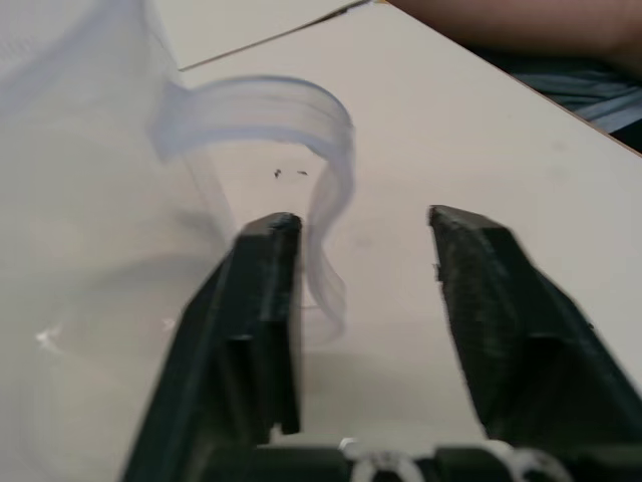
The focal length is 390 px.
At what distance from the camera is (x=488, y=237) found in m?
0.070

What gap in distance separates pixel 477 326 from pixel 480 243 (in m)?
0.015

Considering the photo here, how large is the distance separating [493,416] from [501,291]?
0.073ft

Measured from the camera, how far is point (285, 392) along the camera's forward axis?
2.49 inches

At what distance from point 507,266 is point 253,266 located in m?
0.042

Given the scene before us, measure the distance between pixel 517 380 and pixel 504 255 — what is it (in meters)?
0.020

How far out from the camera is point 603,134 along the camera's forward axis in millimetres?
183

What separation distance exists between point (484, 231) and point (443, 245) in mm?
16

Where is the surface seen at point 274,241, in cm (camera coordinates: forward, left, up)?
(7.0, 0.8, -0.1)

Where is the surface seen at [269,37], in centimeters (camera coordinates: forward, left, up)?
(23.9, 3.2, 12.2)

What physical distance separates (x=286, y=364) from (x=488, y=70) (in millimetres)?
212

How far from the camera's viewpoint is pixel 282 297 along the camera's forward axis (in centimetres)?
6.1

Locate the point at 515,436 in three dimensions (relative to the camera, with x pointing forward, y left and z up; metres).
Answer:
(0.064, -0.032, -0.033)

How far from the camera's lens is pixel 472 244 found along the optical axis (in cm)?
7.1

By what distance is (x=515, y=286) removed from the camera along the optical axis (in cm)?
6.1

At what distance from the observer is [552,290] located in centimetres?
6.1

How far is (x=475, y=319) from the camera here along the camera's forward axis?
69 millimetres

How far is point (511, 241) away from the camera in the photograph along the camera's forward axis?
0.069 meters
